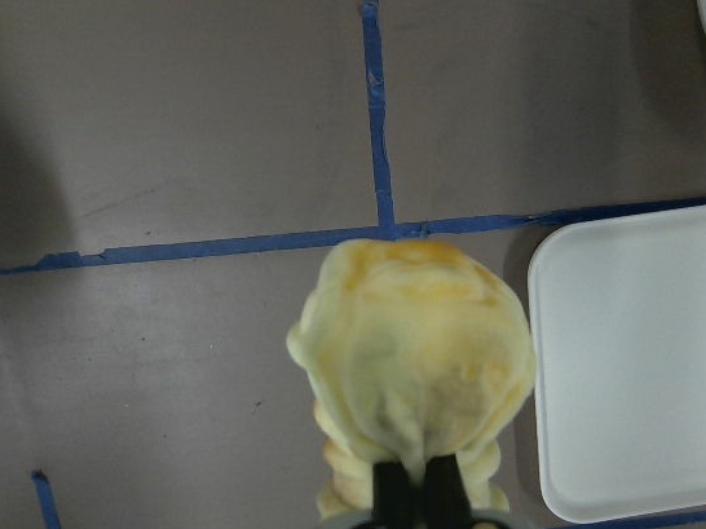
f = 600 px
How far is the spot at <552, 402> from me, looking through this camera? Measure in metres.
0.410 m.
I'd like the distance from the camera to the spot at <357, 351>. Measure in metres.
Roughly 0.151 m.
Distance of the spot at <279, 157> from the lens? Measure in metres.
It's roughly 0.361 m from the lens.
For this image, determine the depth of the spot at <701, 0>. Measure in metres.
It's 0.326 m away.
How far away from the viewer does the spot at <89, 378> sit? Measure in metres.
I'd say 0.393 m.
